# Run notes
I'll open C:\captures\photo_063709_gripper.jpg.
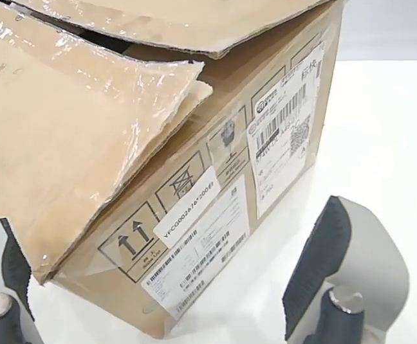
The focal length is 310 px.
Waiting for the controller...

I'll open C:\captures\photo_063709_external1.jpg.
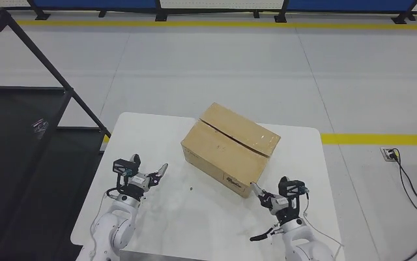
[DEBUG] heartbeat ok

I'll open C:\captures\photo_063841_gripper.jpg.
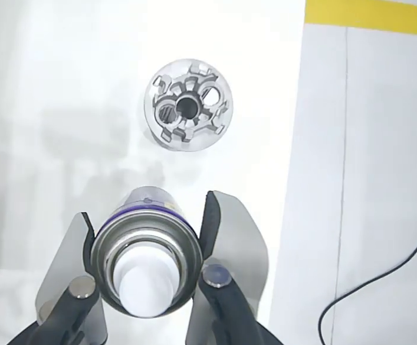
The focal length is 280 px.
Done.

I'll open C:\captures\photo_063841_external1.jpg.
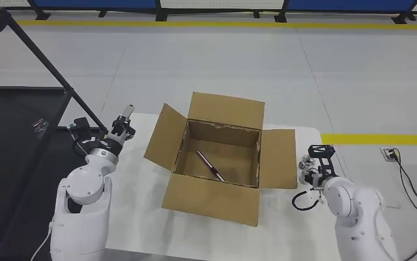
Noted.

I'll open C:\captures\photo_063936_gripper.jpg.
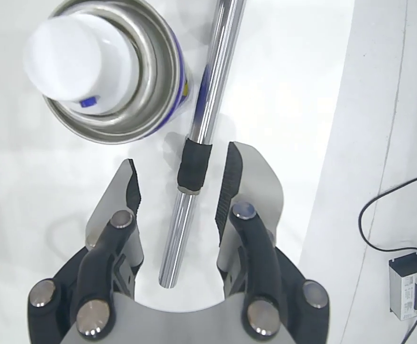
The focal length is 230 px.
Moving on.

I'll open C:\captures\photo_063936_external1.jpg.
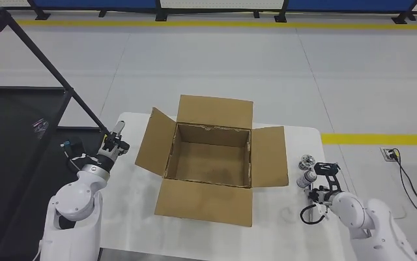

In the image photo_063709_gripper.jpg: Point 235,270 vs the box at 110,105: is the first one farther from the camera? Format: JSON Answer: {"value": true}
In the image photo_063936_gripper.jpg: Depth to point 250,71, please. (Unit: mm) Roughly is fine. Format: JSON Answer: {"value_mm": 151}
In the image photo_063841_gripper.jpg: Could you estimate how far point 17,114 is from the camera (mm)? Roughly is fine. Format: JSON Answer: {"value_mm": 219}
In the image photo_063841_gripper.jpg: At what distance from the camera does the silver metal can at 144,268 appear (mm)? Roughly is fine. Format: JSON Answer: {"value_mm": 88}
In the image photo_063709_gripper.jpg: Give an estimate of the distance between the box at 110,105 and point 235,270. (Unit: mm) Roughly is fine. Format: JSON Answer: {"value_mm": 193}
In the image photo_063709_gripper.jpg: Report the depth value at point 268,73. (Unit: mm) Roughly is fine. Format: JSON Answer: {"value_mm": 182}
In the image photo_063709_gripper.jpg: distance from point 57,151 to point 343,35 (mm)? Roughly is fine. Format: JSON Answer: {"value_mm": 1552}
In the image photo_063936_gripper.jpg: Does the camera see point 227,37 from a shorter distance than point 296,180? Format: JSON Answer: {"value": true}
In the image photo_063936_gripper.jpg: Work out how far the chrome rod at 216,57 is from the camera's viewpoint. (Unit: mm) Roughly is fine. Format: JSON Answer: {"value_mm": 133}
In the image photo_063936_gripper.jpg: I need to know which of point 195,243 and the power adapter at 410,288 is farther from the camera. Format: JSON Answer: {"value": "power adapter at 410,288"}
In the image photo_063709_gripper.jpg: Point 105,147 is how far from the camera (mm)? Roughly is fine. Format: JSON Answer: {"value_mm": 149}
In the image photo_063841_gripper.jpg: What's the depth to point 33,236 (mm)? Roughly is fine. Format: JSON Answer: {"value_mm": 221}
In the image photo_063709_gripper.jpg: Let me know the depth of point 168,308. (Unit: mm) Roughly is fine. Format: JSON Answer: {"value_mm": 238}
